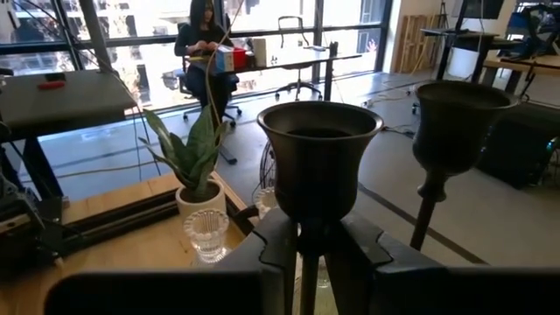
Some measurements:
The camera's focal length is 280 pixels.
Looking through the camera, the surface at (274, 218) is about 0.08 m away.
Of the person at (203, 39) and the goblet-shaped cup at (318, 162), the lower depth value goes to the goblet-shaped cup.
The surface at (509, 116) sits 2.20 m from the camera.
Relative to the camera, the surface at (171, 121) sits at a depth of 3.16 m.
Between the surface at (265, 47) and the surface at (444, 47), the one closer to the camera is the surface at (265, 47).
Between the person at (203, 39) and the surface at (162, 205), the distance is 2.34 m.
The vector from the goblet-shaped cup at (318, 162) to the surface at (265, 47) has a length of 2.34 m.
From where the picture was taken, the surface at (303, 57) is about 2.72 m away.
